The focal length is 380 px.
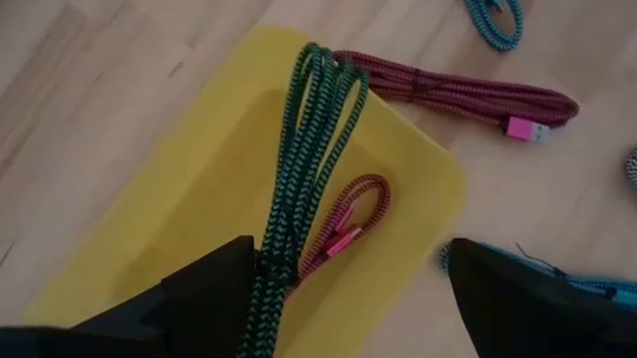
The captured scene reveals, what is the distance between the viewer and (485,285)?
0.086 m

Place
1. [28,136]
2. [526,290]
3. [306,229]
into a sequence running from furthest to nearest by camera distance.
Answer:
[28,136]
[306,229]
[526,290]

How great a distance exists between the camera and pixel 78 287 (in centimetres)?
21.9

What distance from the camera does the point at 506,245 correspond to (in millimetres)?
252

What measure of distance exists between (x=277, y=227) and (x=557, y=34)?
0.839 ft

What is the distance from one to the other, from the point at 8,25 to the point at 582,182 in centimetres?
36.8

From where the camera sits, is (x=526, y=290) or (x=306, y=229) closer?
(x=526, y=290)

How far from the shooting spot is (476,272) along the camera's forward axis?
0.090m

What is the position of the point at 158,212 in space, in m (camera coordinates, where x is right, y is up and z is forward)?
(-0.094, -0.020, 0.225)

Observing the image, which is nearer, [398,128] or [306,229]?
[306,229]

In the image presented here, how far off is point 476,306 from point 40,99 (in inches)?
9.67

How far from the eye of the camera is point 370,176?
239 millimetres

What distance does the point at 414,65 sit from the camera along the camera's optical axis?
246 mm

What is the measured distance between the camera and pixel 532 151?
256 millimetres

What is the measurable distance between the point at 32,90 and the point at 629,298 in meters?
0.392

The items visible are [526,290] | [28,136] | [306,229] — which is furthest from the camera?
[28,136]

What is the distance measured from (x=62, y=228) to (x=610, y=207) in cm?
35.5

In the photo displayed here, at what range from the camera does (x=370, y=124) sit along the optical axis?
241 mm

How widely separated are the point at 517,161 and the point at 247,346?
223 mm

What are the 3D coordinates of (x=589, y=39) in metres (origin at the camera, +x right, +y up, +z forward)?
(0.187, 0.096, 0.263)

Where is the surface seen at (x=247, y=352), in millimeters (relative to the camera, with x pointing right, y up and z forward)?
(-19, -46, 100)

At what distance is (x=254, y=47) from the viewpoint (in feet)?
0.767

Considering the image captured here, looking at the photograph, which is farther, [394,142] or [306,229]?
[394,142]
